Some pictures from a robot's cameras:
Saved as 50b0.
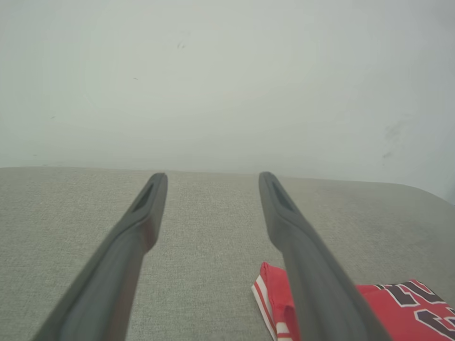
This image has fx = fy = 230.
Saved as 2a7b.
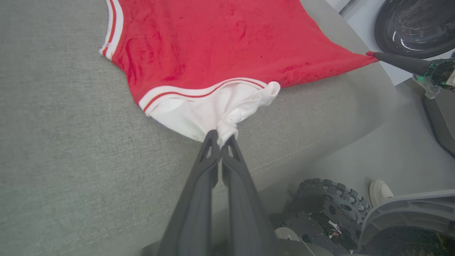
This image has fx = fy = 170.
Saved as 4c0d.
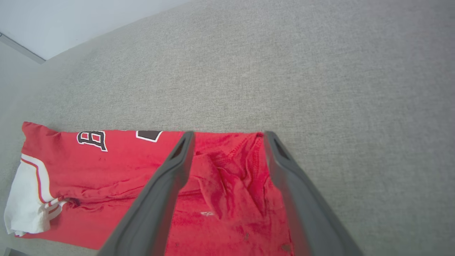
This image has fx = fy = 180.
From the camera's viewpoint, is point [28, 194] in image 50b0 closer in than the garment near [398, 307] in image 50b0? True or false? false
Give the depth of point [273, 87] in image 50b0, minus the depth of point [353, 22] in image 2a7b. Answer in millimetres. -381
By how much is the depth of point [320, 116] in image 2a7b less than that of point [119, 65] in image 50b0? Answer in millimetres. 248
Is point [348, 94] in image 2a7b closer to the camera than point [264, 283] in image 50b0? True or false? false
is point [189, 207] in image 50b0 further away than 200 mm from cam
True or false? true
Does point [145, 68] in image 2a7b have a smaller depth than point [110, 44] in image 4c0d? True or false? true
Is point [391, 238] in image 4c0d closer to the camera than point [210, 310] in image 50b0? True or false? true
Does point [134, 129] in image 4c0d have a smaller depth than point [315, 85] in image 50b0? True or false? true
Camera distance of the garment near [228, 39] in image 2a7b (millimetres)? 277
